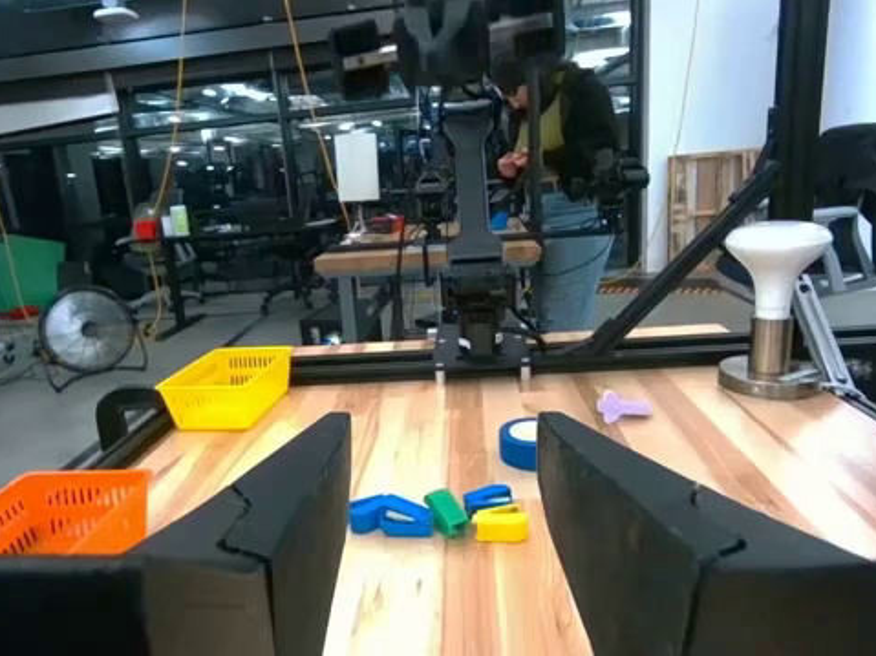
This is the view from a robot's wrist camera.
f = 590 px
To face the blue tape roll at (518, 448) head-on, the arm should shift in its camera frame down.
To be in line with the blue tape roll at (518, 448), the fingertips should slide 10.0 cm right.
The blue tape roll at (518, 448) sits 52.7 cm from the camera.
